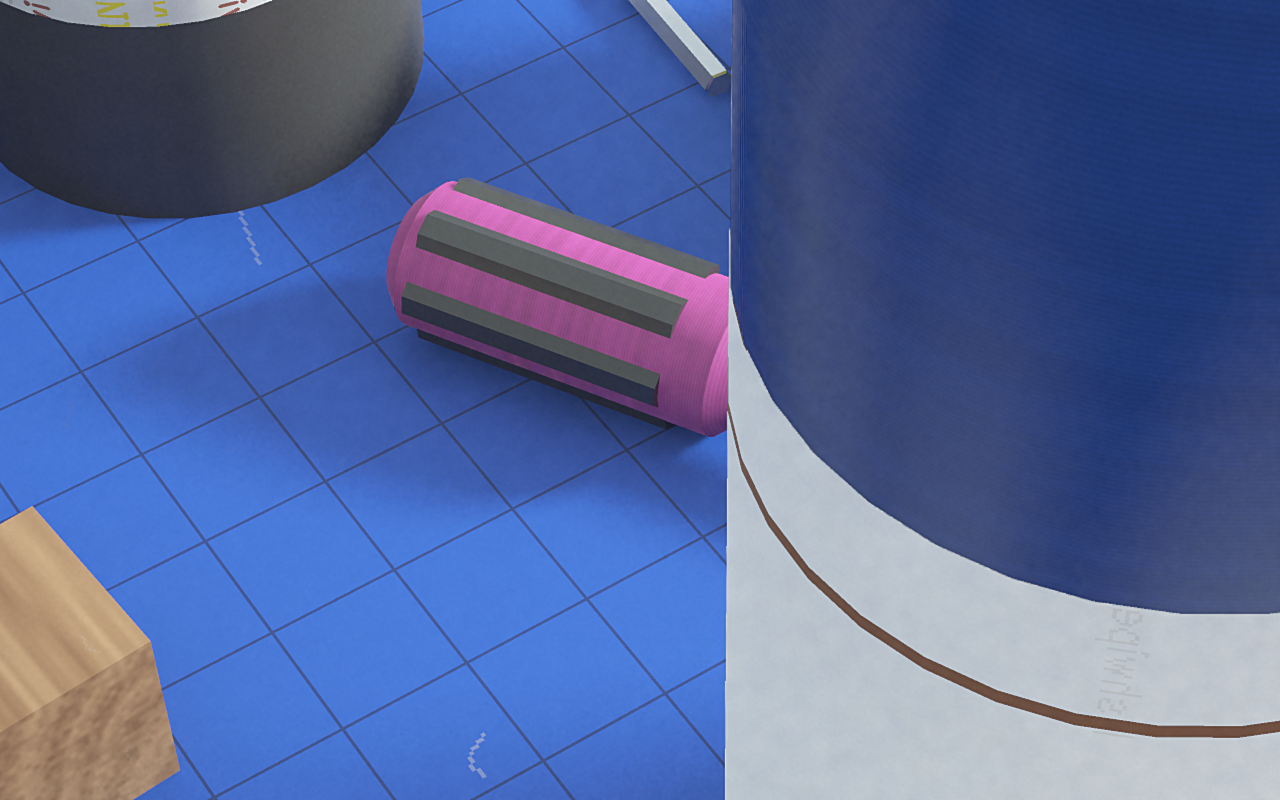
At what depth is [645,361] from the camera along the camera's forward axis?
0.429 m

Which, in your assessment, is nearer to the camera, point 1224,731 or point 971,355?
point 971,355

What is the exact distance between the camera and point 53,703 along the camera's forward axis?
0.379 meters

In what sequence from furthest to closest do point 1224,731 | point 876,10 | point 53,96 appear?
1. point 53,96
2. point 1224,731
3. point 876,10

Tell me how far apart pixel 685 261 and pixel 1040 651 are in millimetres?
200

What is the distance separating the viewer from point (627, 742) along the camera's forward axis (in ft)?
1.337

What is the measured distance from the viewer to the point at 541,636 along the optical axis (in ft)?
1.377

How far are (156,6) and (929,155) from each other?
0.824 ft

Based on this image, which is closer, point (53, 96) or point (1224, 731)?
point (1224, 731)

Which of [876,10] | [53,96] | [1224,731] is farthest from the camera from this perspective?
[53,96]

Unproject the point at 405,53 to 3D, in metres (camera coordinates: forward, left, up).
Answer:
(0.484, 0.038, 0.055)

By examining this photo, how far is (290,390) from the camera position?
1.478 feet

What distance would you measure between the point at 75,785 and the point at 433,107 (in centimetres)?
14.4

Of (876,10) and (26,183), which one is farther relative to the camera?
(26,183)

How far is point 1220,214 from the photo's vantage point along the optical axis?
204mm

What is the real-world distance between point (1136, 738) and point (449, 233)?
21.1cm

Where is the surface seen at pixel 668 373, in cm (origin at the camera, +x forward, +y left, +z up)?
(42.8, -0.4, 0.4)

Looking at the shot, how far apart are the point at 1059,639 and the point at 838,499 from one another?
21 mm

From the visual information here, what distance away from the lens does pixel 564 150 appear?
0.484 metres

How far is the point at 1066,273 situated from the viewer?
209 mm

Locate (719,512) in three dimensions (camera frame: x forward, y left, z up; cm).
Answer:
(43.4, -1.1, -1.6)

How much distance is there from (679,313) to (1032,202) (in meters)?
0.221

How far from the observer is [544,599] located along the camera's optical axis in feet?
1.391
